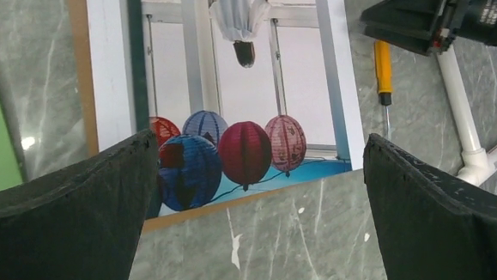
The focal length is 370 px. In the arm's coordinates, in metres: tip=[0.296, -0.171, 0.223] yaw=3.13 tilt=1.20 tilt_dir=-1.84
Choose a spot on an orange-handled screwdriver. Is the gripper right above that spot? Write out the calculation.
Orange-handled screwdriver: pixel (384, 70)
Spot straight below the gripper: (136, 161)
Error right in the picture ≈ 0.301 m
Error up in the picture ≈ 0.130 m
Picture right, in the arm's axes = (cos(yaw), sin(yaw)) = (cos(3.13), sin(3.13)) = (-1.000, 0.012)
Picture up, in the arm's axes = (-sin(yaw), cos(yaw)) = (-0.012, -1.000)
Move = error right × picture right + error up × picture up = 0.301 × (-1.000, 0.012) + 0.130 × (-0.012, -1.000) = (-0.303, -0.126) m
Goal = tip + move = (0.296, -0.171) + (-0.303, -0.126) = (-0.007, -0.297) m
Distance to move = √((-0.303)² + (-0.126)²) = 0.328 m
Lined up (within 0.02 m)? 0.328 ≥ 0.02, so no
